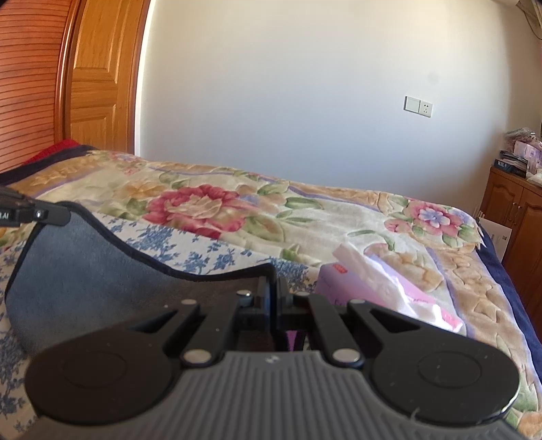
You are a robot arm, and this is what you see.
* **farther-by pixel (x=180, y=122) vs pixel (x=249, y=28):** 0.38 metres
